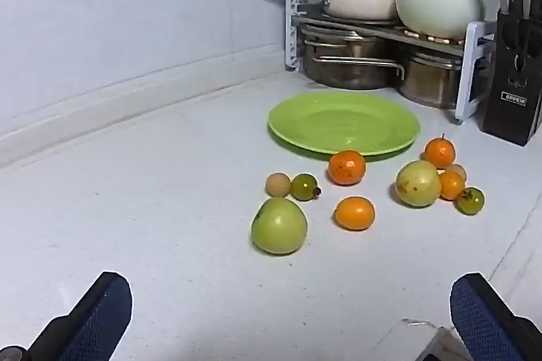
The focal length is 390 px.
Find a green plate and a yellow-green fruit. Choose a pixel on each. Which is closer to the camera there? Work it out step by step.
Green plate: at (328, 122), depth ≈ 58.2 cm
Yellow-green fruit: at (419, 185), depth ≈ 38.2 cm
Depths: 38.2 < 58.2
Closer to the camera: yellow-green fruit
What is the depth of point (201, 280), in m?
0.315
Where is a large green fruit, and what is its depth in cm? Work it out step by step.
Position in the image: (279, 227)
Opposite edges: (271, 253), (289, 199)
Apparent span = √((289 - 271)² + (253 - 199)²) = 57 px
Real span ≈ 5.0 cm
Depth = focal length × real span / apparent span = 390 × 5.0 / 57 = 34.2 cm
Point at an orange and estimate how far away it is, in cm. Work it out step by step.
Position in the image: (356, 214)
Opposite edges: (333, 213), (374, 213)
Apparent span = 374 - 333 = 41 px
Real span ≈ 4.0 cm
Depth = focal length × real span / apparent span = 390 × 4.0 / 41 = 38.0 cm
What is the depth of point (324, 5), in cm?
71.8
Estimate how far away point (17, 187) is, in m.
0.430
